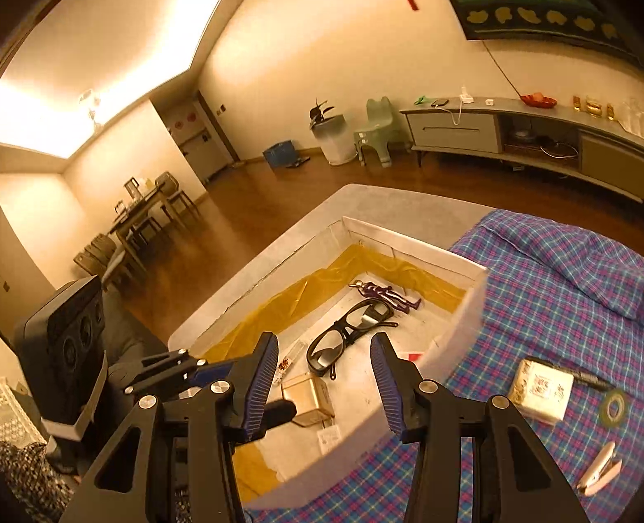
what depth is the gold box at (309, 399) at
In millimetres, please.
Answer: 248 mm
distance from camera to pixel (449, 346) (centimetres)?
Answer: 18.4 cm
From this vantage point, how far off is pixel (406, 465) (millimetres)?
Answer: 187 mm
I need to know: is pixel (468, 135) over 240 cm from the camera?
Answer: no
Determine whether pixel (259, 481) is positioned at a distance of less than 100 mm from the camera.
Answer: no
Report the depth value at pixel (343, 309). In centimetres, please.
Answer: 39.0 cm
